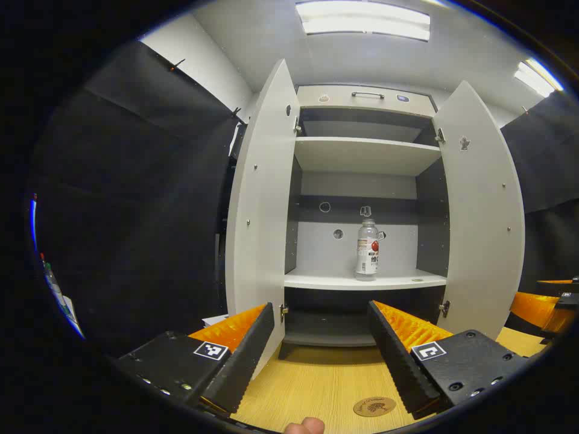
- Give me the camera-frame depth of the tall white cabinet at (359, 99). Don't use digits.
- Fifty-one centimetres
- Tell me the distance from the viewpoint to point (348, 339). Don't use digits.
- Forty-three centimetres
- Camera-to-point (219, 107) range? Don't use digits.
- One hundred two centimetres
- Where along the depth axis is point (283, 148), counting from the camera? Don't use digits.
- Forty-two centimetres
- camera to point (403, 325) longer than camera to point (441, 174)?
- No
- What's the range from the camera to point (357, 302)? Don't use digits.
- Sixty-five centimetres
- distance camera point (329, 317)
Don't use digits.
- Sixty centimetres
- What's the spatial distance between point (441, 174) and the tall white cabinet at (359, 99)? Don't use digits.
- Thirty-nine centimetres
